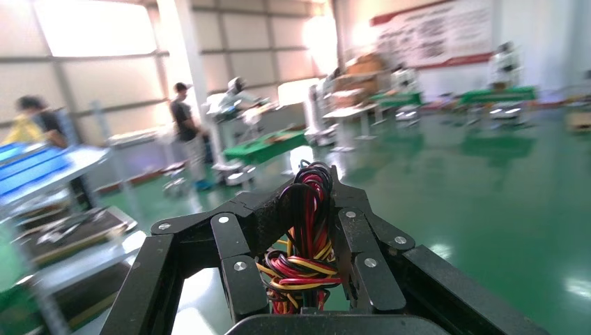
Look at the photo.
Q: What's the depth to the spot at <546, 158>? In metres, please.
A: The spot at <546, 158> sits about 3.76 m away.
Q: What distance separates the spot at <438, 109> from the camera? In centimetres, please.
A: Estimated at 776 cm.
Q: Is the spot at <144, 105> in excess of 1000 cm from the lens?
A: no
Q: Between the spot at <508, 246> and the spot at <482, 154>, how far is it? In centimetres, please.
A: approx 238 cm
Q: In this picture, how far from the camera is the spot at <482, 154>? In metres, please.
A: It's roughly 4.32 m from the lens.
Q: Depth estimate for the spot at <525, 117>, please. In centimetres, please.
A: Maybe 591 cm.
